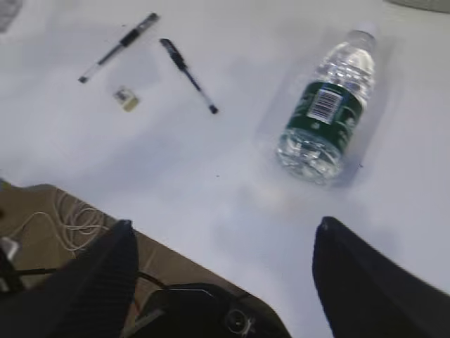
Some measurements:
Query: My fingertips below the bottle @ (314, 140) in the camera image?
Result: yes
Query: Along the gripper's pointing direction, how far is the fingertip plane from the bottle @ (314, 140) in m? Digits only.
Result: 0.188
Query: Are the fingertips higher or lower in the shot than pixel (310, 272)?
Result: higher
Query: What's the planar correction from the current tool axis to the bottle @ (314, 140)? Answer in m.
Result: 0.086 right; 0.044 down
